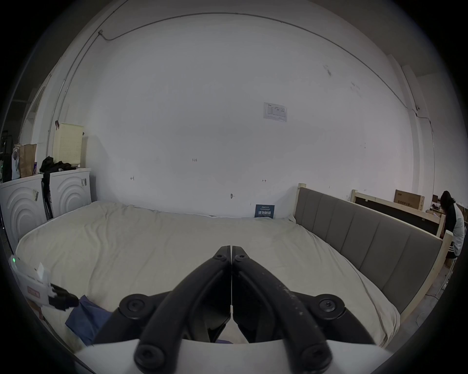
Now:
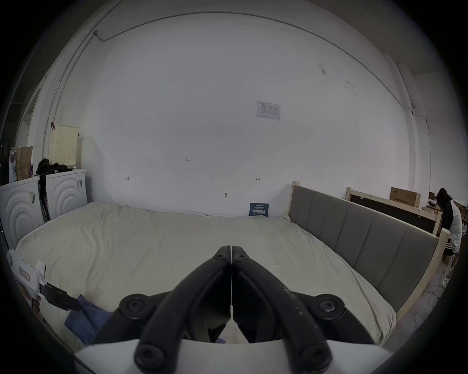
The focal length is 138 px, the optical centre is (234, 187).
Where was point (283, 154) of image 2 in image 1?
[289, 156]
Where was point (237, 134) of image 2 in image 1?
[243, 135]
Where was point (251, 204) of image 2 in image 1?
[257, 206]
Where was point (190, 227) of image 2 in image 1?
[196, 227]
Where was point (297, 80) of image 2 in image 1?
[303, 82]
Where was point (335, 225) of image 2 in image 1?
[341, 227]
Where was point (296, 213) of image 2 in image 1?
[302, 215]
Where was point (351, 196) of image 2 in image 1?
[356, 198]
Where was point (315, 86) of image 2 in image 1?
[321, 87]
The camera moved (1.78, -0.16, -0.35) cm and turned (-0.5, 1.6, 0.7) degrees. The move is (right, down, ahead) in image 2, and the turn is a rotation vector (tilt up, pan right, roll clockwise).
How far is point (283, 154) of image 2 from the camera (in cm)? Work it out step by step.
Match in image 1: (289, 156)
Lens distortion: too large to triangulate
Depth ≈ 117.4 cm
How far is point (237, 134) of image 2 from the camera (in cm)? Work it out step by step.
Match in image 1: (243, 135)
Lens distortion: small
With the camera's turn undone = (243, 135) rotated by (0.5, -1.6, -0.7) degrees = (239, 134)
Parallax in x = 239 - 237 = 2 px, too small to triangulate
Depth ≈ 111.4 cm
